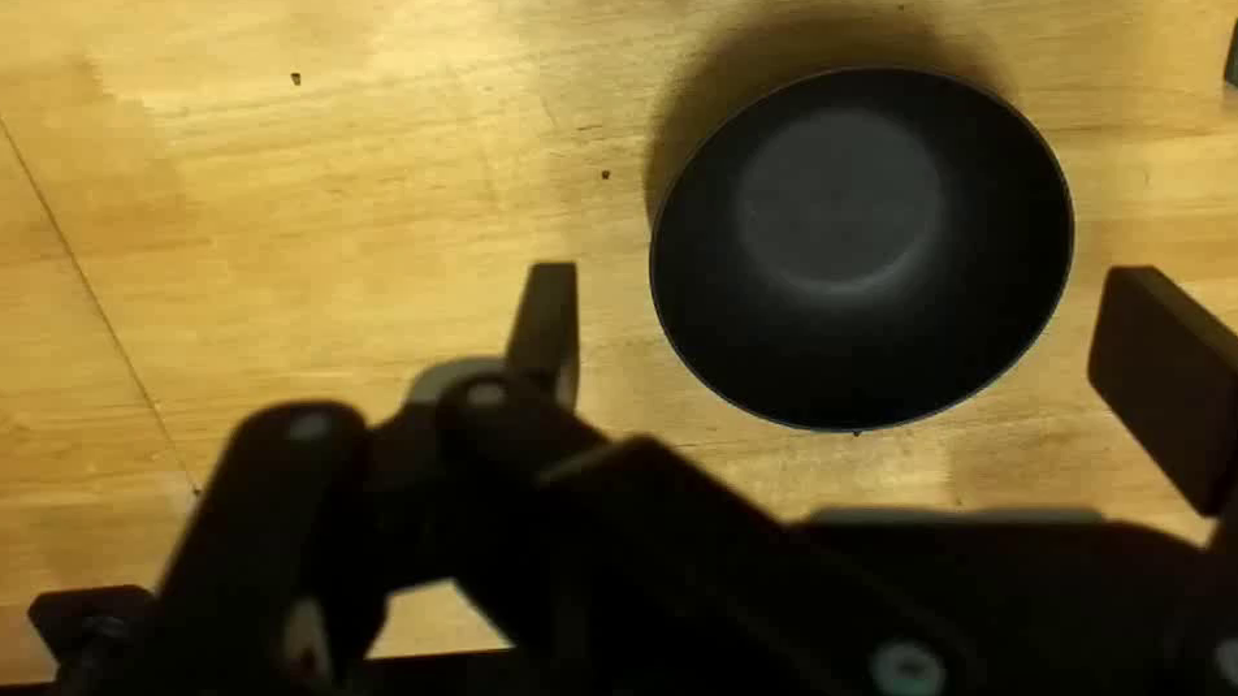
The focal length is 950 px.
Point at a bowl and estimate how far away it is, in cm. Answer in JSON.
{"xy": [861, 238], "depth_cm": 44.5}
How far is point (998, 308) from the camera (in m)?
0.427
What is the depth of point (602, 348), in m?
0.484
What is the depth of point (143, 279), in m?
0.469
